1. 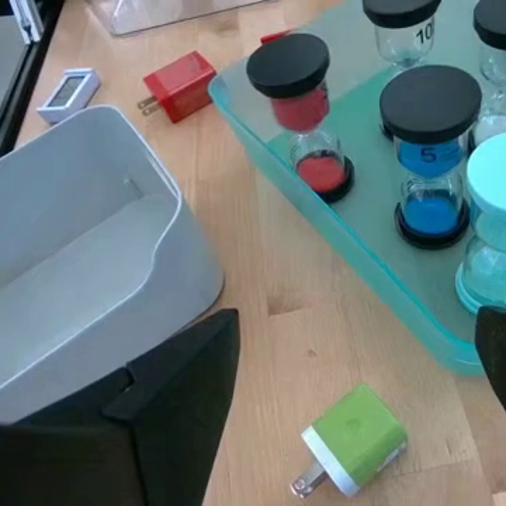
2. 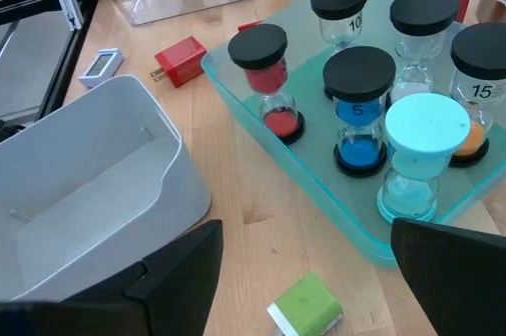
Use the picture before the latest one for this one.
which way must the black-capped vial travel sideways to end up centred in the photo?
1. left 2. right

1. left

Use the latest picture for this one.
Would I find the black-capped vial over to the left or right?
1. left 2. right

2. right

